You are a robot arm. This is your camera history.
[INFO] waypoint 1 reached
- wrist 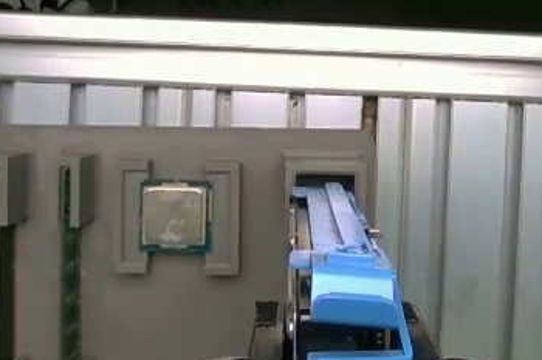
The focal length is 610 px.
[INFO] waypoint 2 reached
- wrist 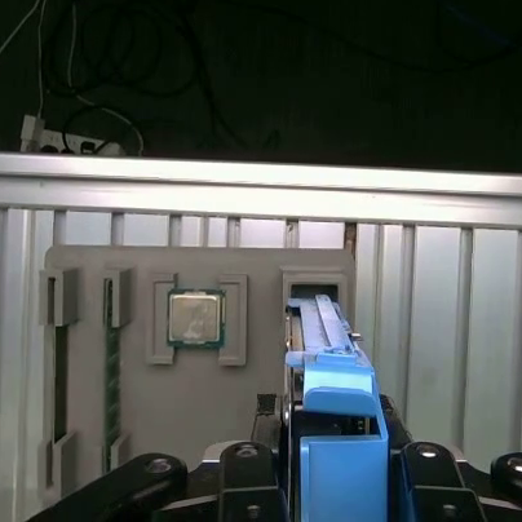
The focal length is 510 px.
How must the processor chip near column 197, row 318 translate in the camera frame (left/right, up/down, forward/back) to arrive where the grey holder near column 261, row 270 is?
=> 4.1 cm right, 2.9 cm up, 1.3 cm forward
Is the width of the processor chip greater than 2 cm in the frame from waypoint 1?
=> yes
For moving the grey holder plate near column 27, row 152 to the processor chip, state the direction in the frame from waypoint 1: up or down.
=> down
